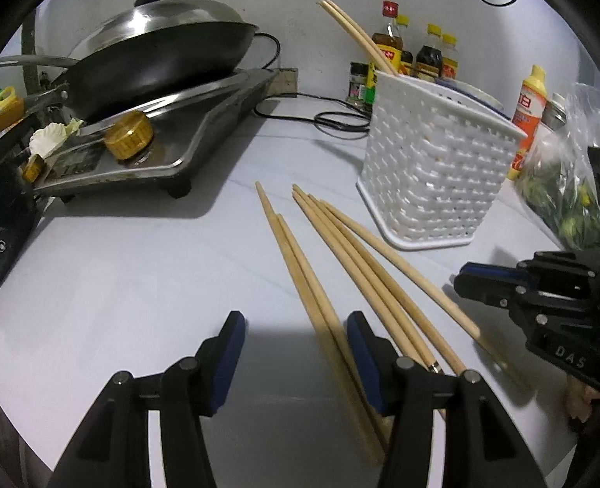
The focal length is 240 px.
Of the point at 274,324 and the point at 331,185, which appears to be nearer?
the point at 274,324

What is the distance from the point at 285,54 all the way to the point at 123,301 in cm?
57.3

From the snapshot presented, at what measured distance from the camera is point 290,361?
118mm

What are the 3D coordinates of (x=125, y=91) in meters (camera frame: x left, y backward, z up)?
(0.183, -0.164, 0.166)

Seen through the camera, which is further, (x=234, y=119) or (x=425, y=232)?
(x=234, y=119)

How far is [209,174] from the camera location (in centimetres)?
24.3

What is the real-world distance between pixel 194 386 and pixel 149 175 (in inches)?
5.59

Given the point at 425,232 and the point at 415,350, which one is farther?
the point at 425,232

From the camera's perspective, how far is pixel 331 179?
23.8 cm

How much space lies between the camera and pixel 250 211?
0.200m

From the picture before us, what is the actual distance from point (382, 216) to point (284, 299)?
0.103 meters

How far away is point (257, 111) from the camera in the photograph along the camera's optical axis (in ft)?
1.250

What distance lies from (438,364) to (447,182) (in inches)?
4.36

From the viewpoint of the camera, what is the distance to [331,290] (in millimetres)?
149

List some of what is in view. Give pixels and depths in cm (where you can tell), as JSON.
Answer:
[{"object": "lidded pan", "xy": [153, 63]}, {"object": "basket", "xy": [434, 172], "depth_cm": 12.2}, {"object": "counter", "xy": [142, 262], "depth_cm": 15.9}, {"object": "stove", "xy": [173, 145], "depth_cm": 14.4}]

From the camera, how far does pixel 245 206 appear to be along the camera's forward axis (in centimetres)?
20.4

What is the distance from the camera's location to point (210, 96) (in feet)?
0.694

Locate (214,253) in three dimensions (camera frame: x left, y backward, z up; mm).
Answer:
(62, -167, -7)
